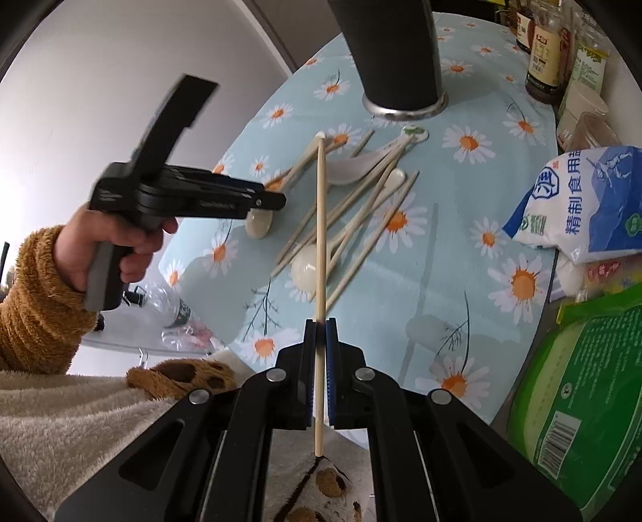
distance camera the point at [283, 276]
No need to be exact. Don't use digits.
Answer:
Twenty-five centimetres.
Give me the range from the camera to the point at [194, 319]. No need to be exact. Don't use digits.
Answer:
One hundred thirty-four centimetres.
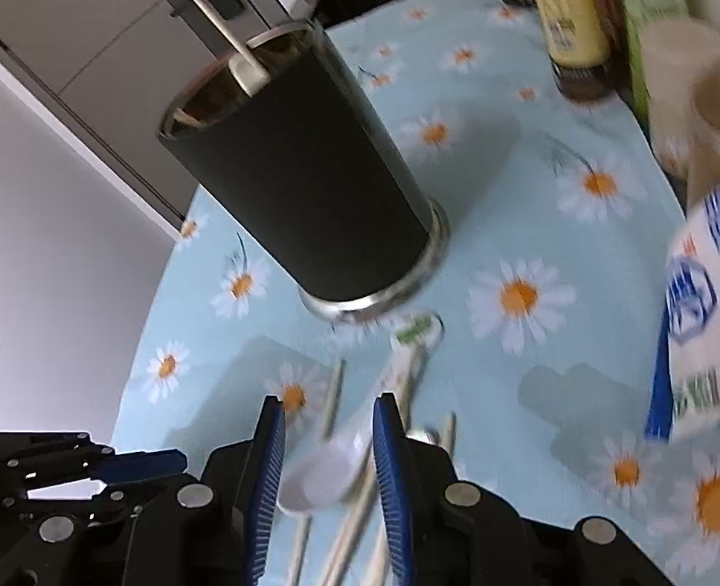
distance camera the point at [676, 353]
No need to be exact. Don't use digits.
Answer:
Eighteen centimetres.
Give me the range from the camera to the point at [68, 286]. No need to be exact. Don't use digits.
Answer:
One hundred thirty-five centimetres.
